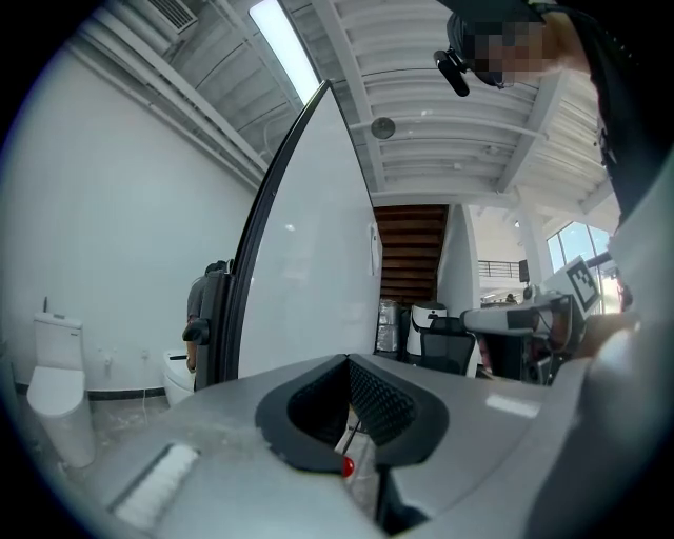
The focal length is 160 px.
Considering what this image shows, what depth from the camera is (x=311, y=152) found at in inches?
10.10

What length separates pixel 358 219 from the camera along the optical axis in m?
0.605

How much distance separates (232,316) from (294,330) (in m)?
0.126

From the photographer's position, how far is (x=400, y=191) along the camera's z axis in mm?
1745

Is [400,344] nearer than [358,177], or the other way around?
[358,177]

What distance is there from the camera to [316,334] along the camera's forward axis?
12.58 inches

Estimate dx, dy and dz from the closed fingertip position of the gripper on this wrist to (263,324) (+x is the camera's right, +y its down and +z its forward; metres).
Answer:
(-0.103, 0.012, 0.073)

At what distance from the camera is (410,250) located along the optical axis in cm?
254.6

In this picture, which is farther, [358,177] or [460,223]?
[460,223]

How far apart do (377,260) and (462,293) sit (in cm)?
152.2

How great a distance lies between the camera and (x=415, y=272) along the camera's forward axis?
283.1 cm

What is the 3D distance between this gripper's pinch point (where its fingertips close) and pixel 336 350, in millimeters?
368

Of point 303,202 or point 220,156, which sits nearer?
point 303,202

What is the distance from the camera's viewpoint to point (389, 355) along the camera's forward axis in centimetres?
232.2

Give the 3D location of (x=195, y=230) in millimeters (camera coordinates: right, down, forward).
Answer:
(-1426, -419, 1221)

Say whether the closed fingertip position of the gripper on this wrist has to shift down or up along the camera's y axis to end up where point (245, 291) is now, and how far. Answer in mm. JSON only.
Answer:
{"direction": "up", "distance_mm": 34}

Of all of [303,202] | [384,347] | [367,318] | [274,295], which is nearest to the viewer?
[274,295]

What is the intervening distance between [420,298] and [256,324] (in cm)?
342.8

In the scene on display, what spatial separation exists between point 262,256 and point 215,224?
183.0 centimetres

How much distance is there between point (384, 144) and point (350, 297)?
5.678 ft

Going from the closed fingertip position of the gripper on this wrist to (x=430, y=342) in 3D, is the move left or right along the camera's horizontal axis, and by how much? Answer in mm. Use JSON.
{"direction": "right", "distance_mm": 874}

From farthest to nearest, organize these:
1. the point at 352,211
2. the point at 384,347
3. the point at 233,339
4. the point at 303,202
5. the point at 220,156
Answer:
the point at 384,347, the point at 220,156, the point at 352,211, the point at 303,202, the point at 233,339

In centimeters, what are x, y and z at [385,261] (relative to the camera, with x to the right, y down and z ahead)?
(82.2, -19.6, 279.2)

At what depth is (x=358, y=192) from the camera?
585mm

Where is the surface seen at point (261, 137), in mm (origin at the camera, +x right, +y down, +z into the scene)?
(-885, -1528, 1366)

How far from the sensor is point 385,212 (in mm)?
2108

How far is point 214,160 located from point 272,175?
1999 mm
